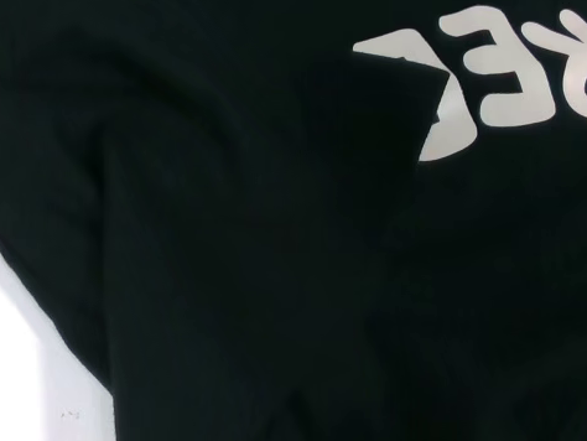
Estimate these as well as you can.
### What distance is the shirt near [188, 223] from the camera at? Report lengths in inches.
Roughly 8.8 in from the viewpoint.

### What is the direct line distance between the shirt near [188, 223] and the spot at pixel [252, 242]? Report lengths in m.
Roughly 0.020 m.

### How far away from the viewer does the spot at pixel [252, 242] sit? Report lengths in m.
The camera is 0.230 m from the spot at pixel [252, 242].

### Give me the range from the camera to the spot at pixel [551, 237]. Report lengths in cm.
Estimated at 27.1 cm.

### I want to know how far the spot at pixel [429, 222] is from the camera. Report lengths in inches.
Its depth is about 10.1 in.

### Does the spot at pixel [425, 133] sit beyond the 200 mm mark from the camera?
Yep

